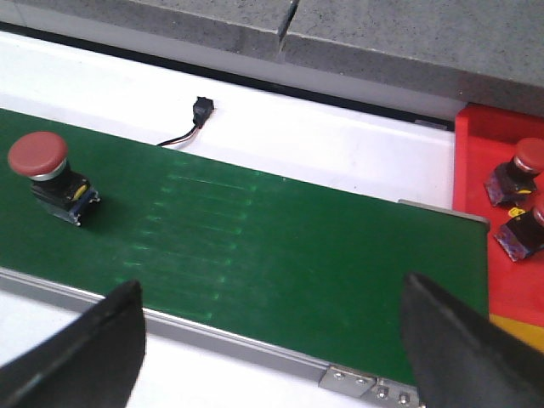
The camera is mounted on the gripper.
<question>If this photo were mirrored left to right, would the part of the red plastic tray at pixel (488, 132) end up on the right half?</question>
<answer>no</answer>
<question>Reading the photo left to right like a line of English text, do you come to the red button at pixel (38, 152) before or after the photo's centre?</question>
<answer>before</answer>
